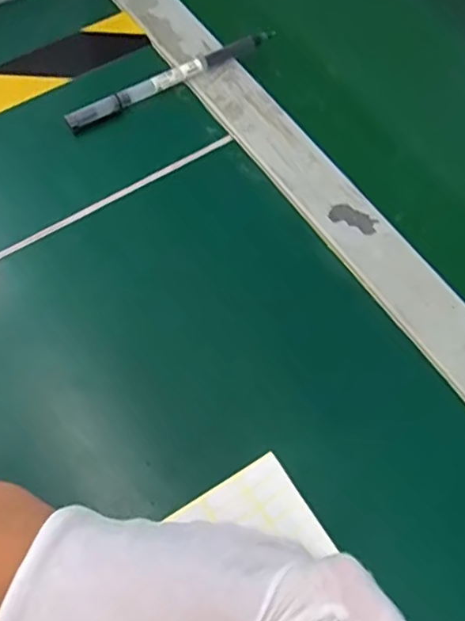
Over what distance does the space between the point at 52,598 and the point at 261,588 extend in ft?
0.25

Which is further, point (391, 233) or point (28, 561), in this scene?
point (391, 233)

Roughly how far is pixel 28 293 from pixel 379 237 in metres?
0.21

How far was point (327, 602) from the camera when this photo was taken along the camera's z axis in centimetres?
20.6

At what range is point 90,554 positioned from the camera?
22.8 cm

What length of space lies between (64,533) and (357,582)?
0.11 metres

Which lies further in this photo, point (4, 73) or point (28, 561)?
point (4, 73)

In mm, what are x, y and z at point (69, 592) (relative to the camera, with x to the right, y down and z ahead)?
(-59, 102, 215)

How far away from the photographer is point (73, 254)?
35.5cm

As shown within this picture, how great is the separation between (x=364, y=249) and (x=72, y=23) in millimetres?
292

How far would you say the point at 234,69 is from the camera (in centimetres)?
43.0

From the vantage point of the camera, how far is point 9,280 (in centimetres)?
34.4

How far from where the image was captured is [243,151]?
40.0cm

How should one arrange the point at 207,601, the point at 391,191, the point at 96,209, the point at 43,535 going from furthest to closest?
the point at 391,191 → the point at 96,209 → the point at 43,535 → the point at 207,601

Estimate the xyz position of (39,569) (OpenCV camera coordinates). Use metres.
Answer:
(-0.072, 0.096, 0.222)

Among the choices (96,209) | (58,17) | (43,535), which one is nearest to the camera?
(43,535)

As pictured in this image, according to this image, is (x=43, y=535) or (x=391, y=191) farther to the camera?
(x=391, y=191)

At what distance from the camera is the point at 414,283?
366 millimetres

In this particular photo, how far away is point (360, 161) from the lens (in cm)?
51.7

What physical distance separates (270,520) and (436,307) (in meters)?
0.16

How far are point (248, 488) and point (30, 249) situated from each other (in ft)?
0.61

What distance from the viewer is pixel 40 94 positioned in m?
0.41

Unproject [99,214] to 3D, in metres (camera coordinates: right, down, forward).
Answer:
(-0.081, -0.059, 0.370)
